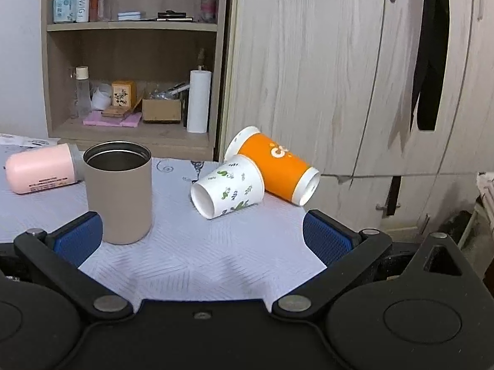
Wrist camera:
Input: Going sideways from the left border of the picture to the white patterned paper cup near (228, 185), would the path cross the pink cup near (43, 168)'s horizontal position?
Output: yes
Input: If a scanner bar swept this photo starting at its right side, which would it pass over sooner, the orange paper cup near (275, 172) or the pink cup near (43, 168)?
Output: the orange paper cup
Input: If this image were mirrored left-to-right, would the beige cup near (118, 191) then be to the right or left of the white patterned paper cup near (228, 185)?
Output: right
